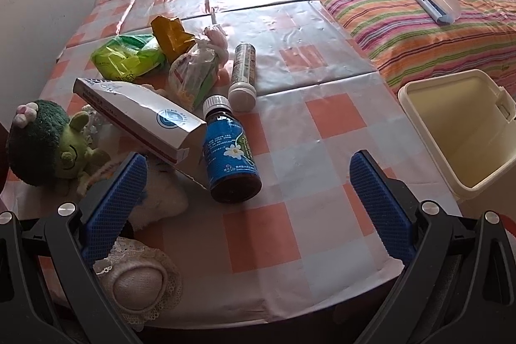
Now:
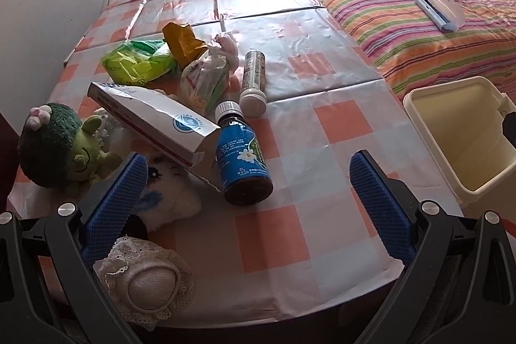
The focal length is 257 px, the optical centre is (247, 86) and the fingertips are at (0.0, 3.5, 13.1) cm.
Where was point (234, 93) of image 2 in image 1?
[224, 87]
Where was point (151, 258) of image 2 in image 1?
[137, 257]
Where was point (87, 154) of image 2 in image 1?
[75, 151]
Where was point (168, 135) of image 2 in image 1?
[151, 131]
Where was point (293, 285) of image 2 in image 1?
[284, 285]
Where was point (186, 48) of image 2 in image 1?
[175, 41]
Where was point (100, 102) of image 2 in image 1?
[85, 98]
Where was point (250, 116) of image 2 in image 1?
[239, 110]
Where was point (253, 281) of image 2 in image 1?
[242, 281]
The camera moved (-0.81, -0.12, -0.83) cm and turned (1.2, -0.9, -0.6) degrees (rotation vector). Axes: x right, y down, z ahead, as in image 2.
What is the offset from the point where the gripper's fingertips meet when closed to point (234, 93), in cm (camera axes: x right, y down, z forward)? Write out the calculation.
Same point in image 1: (224, 87)
Lens distortion: small
With the camera's turn undone = (224, 87) rotated by (-1.2, 0.9, 0.6) degrees = (228, 92)
Shift in x = 228 - 234 = -6 px, too small to triangulate
Depth: about 33.8 cm
Right of the camera = (x - centre x) * depth / focal length = (234 - 247) * 33.8 / 257 = -1.7 cm
Down from the camera = (y - centre y) * depth / focal length = (93 - 86) * 33.8 / 257 = 0.9 cm
Offset = (right, down, depth) - fingertips = (-1.7, 0.9, 33.8) - (0.0, 3.5, 13.1) = (-1.7, -2.6, 20.7) cm
Between the fingers? no
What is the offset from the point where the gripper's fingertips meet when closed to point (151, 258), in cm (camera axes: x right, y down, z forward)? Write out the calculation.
Same point in image 1: (137, 257)
Lens distortion: too large to triangulate
Depth: about 15.1 cm
Right of the camera: about -7.2 cm
Down from the camera: about 12.9 cm
Offset = (right, down, depth) - fingertips = (-7.2, 12.9, 15.1) - (0.0, 3.5, 13.1) = (-7.2, 9.4, 2.0) cm
Between the fingers? no
